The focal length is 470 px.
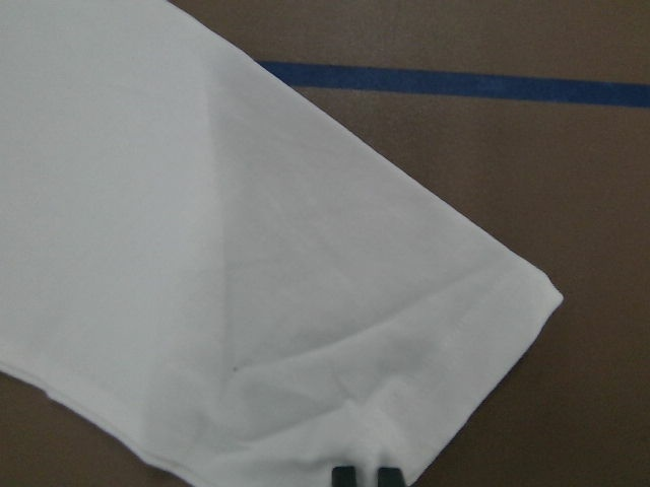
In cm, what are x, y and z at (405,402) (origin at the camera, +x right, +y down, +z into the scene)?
(2.7, 5.5, 16.1)

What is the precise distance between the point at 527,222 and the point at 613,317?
45 mm

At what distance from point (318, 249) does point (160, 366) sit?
7.0 centimetres

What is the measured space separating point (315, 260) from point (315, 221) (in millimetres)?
15

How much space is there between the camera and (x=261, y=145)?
0.183 meters

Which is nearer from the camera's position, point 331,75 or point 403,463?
point 403,463

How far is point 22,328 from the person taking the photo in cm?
17.0

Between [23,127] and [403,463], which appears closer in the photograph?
[403,463]

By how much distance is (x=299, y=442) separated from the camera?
15.8cm

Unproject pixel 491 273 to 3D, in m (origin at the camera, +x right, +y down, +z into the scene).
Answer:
(0.060, 0.011, 0.171)

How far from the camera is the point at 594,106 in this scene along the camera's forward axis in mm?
184

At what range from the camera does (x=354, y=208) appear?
0.177m

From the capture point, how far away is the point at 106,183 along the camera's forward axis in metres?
0.181

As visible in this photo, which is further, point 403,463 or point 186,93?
point 186,93

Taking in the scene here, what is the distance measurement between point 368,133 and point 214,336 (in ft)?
0.315

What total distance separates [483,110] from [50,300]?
179mm

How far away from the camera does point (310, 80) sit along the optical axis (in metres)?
0.188

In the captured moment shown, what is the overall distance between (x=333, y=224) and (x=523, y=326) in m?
0.077

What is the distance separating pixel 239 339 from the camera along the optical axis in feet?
0.550

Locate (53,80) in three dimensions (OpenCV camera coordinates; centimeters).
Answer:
(-11.1, -6.6, 19.0)

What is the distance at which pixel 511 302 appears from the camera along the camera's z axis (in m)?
0.169
